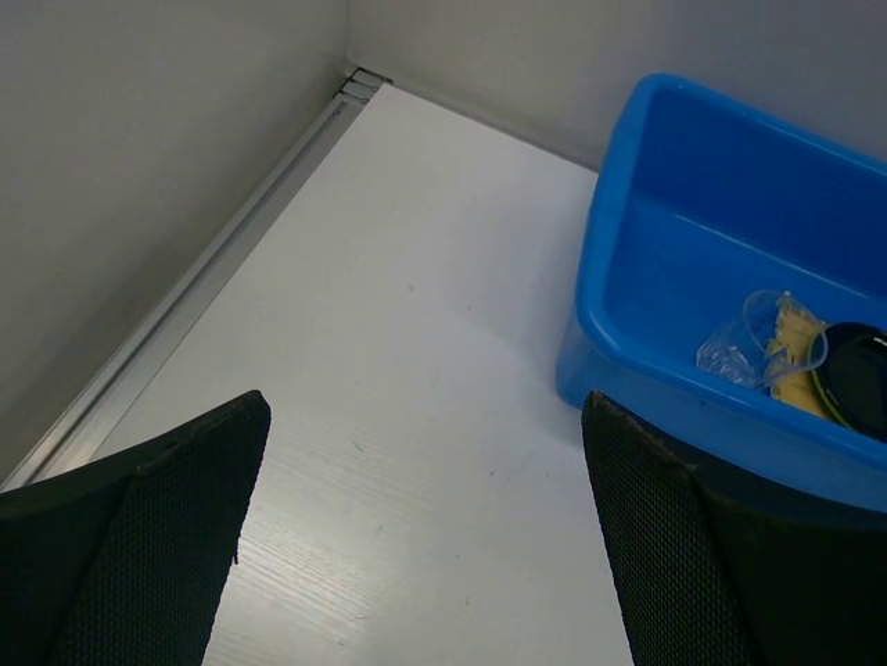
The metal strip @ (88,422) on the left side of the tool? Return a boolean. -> true
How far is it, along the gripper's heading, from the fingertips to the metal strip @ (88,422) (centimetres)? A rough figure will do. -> about 13 cm
